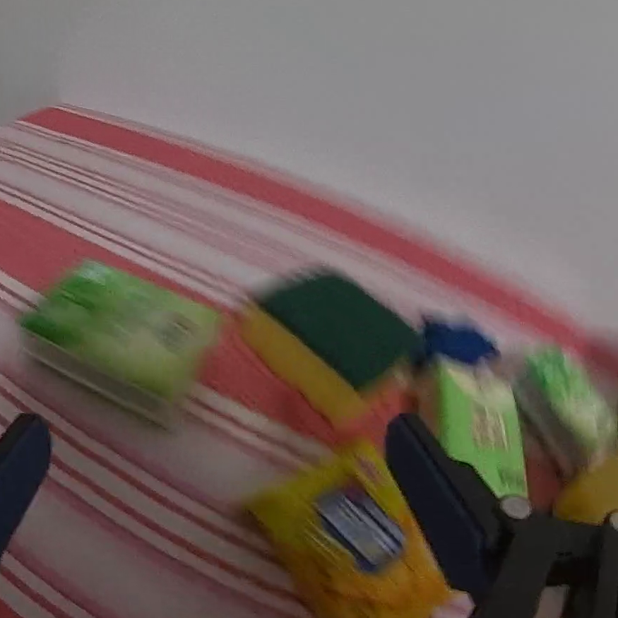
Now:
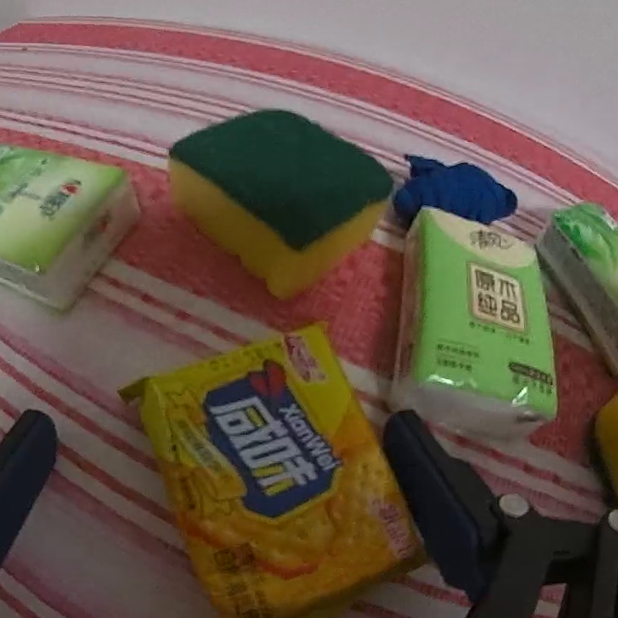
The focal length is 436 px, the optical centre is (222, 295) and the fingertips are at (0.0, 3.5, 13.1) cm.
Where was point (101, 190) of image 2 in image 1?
[203, 328]
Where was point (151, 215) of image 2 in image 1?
[226, 348]
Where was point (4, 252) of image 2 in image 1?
[128, 374]
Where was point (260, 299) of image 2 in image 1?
[320, 426]
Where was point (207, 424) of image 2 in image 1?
[319, 520]
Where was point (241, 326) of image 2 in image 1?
[307, 447]
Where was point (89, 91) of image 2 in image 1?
[147, 210]
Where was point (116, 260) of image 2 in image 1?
[203, 386]
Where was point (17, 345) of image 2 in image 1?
[127, 453]
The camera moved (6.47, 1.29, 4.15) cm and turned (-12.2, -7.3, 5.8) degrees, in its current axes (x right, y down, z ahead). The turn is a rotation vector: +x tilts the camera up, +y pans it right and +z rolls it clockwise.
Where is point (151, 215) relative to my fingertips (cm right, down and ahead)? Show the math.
In image 1: (226, 348)
Lens distortion: small
Without the rotation = (226, 348) rotated by (12.2, 7.3, -5.8) degrees = (283, 251)
Shift in x = 283 - 151 = 132 px
Pixels from centre = 283 - 222 = 61 px
Depth = (focal length × move right - pixels from centre × move ahead) / shift = (436 × 6.47 - 61 × 4.15) / 132 = (2820.92 - 253.15) / 132 = 2567.77 / 132 = 19.5 cm
Right of the camera = (x - centre x) × depth / focal length = (151 - 222) × 19.5 / 436 = -3.2 cm
Down from the camera = (y - centre y) × depth / focal length = (215 - 295) × 19.5 / 436 = -3.6 cm
Offset = (right, down, depth) - fingertips = (-3.2, -3.6, 19.5) - (0.0, 3.5, 13.1) = (-3.2, -7.1, 6.4) cm
Between the fingers? no
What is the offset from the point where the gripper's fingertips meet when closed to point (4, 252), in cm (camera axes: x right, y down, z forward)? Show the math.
In image 1: (128, 374)
Lens distortion: too large to triangulate
Estimated depth ≈ 14.3 cm
Right of the camera ≈ -7.9 cm
Down from the camera ≈ -1.6 cm
Offset = (right, down, depth) - fingertips = (-7.9, -1.6, 14.3) - (0.0, 3.5, 13.1) = (-7.9, -5.1, 1.2) cm
Between the fingers? no
